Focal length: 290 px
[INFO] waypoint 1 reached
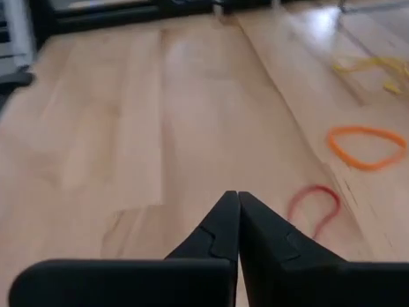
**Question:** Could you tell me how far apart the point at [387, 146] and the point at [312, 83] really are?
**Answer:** Looks like 12.0 cm.

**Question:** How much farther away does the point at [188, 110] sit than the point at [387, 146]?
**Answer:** 7.0 cm, approximately.

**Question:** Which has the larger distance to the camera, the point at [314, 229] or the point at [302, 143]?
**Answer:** The point at [302, 143] is the more distant one.

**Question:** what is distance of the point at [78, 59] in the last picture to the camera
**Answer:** Maybe 44.5 cm.

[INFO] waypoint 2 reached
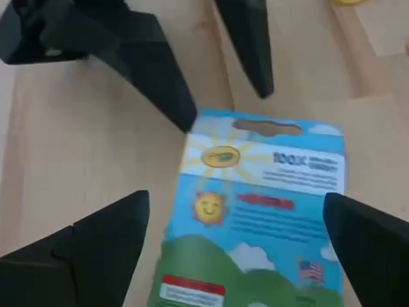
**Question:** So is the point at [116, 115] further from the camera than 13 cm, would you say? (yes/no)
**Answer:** Yes.

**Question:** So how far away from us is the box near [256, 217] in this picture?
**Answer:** I'd estimate 12.0 cm.

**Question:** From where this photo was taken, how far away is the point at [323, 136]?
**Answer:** The depth is 13.5 cm.

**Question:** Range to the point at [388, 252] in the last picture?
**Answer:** Maybe 7.2 cm.

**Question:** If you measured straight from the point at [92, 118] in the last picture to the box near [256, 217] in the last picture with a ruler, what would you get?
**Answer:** The distance is about 11.6 cm.

